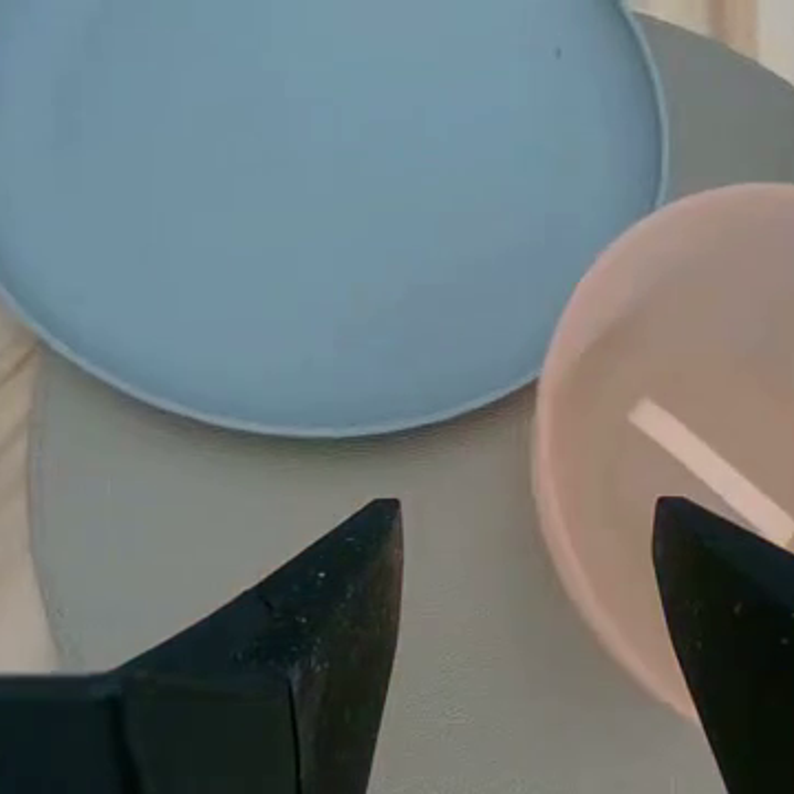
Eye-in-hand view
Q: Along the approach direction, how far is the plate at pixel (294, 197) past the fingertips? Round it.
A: 0.18 meters
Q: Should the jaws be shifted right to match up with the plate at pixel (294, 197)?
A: no
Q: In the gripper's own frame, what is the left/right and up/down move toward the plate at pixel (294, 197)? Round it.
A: 0.08 meters to the left and 0.03 meters up
